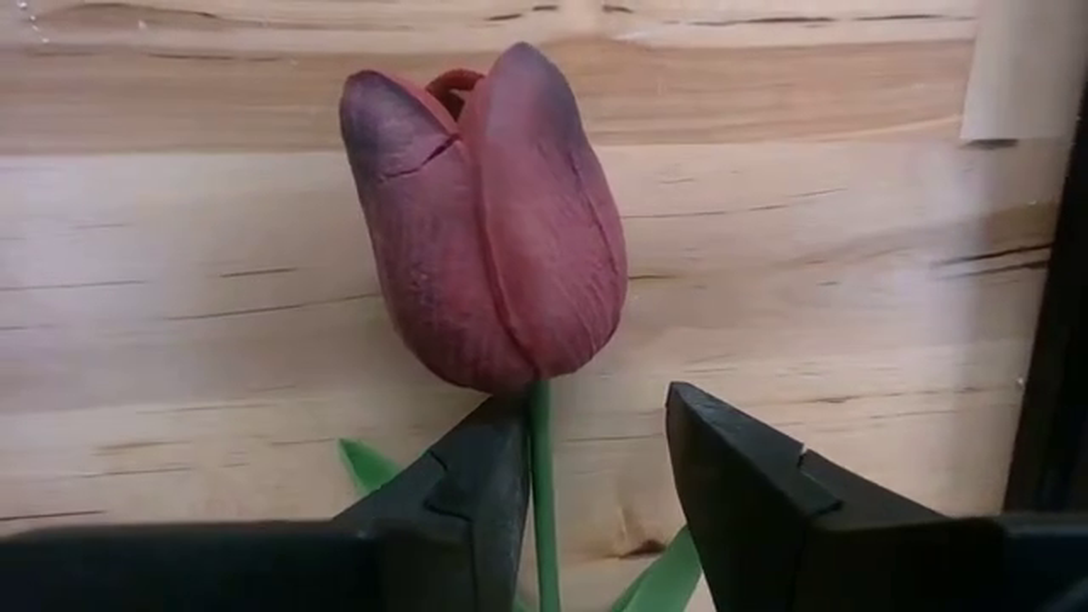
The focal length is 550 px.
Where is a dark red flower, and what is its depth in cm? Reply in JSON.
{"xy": [485, 221], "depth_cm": 7.4}
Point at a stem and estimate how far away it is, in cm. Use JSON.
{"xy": [544, 493], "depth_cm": 11.1}
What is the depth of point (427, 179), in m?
0.074
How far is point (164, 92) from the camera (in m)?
0.087
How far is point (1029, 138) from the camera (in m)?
0.111
